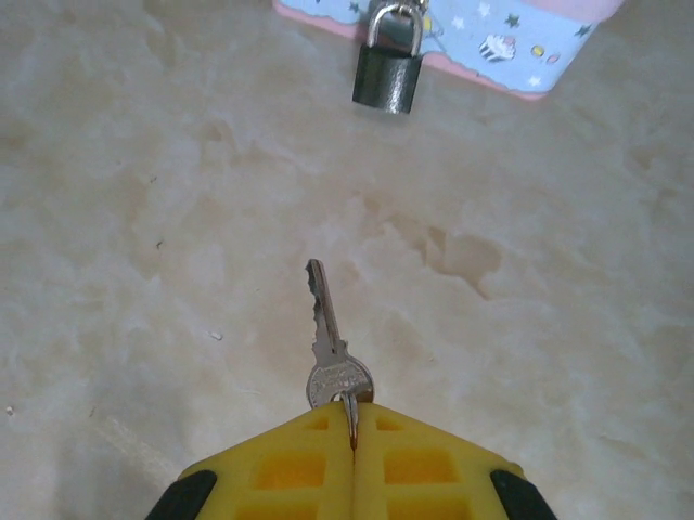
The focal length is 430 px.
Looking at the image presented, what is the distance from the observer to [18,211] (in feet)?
0.75

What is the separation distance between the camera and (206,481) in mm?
62

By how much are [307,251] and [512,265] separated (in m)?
0.10

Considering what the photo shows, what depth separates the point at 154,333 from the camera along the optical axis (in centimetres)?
21.3

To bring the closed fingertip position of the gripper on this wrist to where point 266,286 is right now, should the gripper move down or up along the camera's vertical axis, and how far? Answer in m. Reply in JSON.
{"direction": "up", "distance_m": 0.024}

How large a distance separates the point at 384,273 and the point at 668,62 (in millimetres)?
197

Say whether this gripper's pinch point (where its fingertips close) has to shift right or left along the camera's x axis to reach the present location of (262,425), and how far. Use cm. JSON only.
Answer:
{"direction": "left", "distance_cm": 4.1}

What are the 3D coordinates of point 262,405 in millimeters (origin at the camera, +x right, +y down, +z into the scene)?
(-40, 68, 204)

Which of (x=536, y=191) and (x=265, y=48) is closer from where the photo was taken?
(x=536, y=191)

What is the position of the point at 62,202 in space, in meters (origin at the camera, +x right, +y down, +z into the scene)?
(-0.154, -0.034, 0.229)

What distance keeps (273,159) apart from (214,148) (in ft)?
0.11

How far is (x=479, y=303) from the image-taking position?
0.21m

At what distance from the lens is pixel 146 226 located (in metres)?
0.22

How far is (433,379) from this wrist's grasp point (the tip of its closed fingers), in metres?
0.12

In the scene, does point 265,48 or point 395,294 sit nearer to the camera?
point 395,294

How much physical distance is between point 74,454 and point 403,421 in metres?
0.20

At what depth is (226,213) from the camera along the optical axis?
8.83 inches

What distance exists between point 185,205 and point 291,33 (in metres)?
0.12

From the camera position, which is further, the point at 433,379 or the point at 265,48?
the point at 265,48

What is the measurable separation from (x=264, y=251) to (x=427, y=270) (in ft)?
0.28

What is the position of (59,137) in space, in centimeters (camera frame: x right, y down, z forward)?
(-16.2, -7.2, 23.7)

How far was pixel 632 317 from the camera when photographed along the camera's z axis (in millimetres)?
206

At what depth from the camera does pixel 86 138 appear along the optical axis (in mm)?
236

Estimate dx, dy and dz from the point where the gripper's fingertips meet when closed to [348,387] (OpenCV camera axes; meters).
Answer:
(0.000, -0.007, 0.004)

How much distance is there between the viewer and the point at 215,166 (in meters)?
0.23
